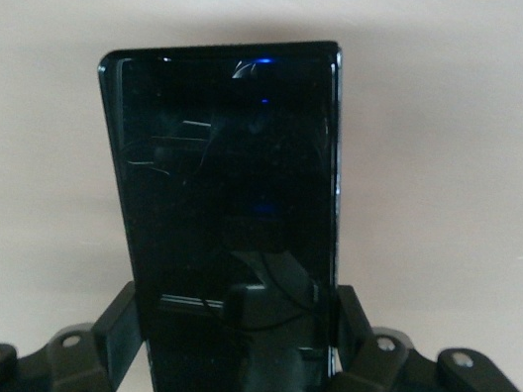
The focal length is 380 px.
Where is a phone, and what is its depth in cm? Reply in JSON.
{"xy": [223, 133], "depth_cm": 11.1}
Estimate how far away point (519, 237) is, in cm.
23.2
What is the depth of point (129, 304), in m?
0.135
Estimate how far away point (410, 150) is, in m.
0.213
